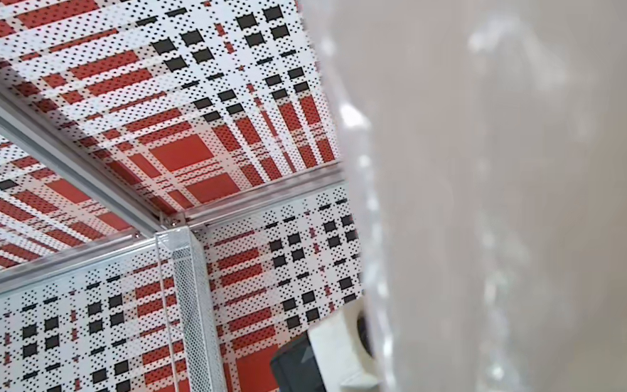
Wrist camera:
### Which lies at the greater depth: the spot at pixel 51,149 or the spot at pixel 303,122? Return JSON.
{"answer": "spot at pixel 303,122"}

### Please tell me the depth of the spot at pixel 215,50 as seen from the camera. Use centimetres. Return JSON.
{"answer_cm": 67.4}

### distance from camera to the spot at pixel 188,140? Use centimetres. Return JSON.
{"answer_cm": 80.8}

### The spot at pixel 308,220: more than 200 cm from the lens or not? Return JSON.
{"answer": false}

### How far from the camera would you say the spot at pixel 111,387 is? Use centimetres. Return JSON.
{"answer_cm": 88.8}

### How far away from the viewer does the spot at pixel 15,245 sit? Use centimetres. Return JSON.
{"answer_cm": 92.1}

